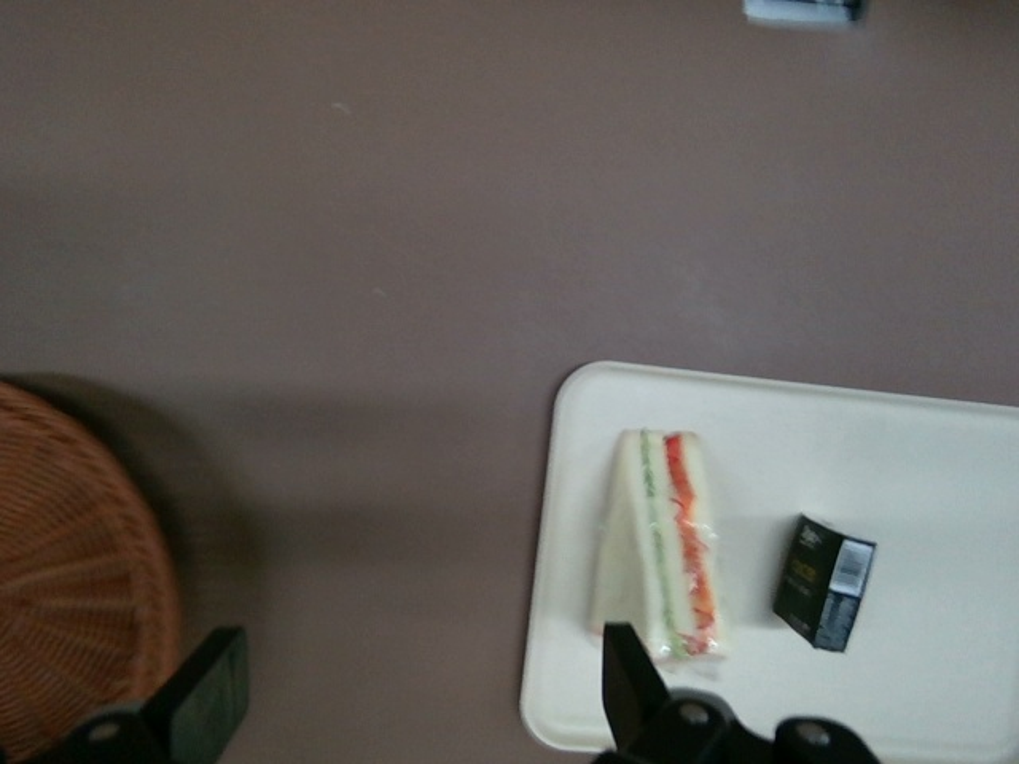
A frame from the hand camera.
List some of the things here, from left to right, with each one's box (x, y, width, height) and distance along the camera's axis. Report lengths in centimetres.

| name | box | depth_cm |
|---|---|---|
| brown wicker basket | [0, 384, 180, 378] | 38.7 |
| white tray | [521, 361, 498, 403] | 43.8 |
| small black box | [774, 516, 102, 135] | 37.8 |

